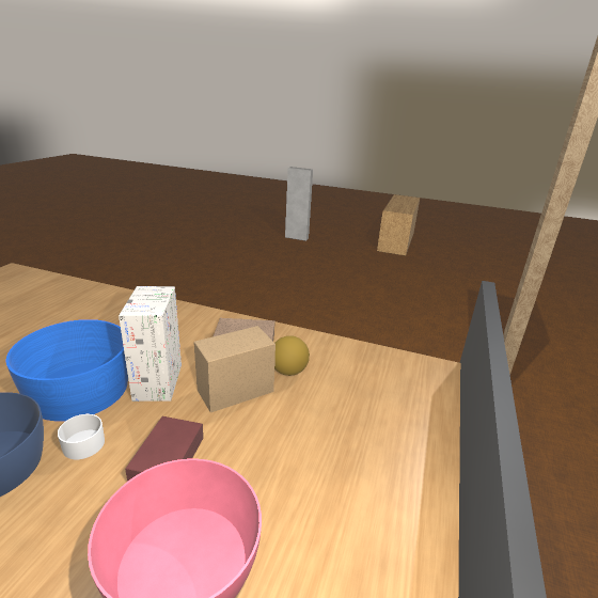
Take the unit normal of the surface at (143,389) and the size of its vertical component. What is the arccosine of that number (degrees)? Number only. 90
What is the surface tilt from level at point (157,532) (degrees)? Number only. 0
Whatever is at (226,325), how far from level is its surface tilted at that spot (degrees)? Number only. 0
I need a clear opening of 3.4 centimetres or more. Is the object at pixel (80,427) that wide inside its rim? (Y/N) Y.
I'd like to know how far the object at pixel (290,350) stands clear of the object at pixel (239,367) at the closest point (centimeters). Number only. 1.5
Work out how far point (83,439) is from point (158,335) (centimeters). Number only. 16.6
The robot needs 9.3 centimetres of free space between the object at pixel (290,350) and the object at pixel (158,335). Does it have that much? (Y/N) Y.
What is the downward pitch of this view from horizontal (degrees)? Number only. 27
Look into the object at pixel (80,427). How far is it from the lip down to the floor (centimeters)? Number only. 2.7
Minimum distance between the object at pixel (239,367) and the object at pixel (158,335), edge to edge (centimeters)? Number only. 3.6
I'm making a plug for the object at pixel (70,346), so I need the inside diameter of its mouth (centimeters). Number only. 15.3
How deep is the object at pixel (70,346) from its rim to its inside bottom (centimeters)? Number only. 7.7
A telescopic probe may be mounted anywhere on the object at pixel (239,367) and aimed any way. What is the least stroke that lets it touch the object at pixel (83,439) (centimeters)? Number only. 14.3
